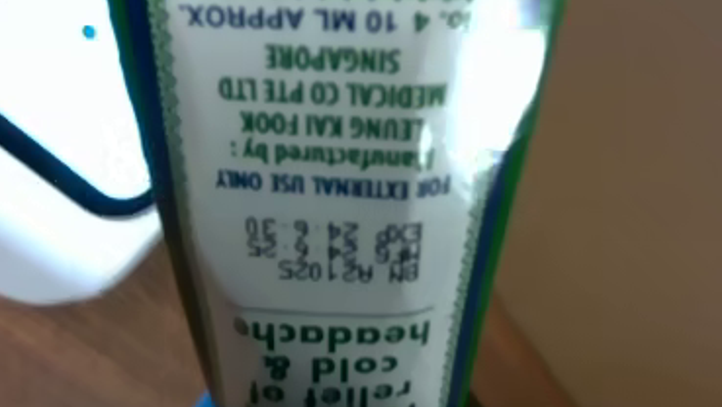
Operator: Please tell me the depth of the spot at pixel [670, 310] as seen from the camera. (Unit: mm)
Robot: 369 millimeters
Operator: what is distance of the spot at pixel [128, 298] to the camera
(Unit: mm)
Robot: 244 millimeters
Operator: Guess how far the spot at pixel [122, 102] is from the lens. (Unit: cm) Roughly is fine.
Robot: 17 centimeters
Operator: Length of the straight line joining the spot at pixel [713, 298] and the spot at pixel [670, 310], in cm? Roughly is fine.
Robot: 3 centimeters
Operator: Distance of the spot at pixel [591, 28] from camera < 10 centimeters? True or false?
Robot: false
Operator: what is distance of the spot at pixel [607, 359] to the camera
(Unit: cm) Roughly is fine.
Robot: 45 centimeters
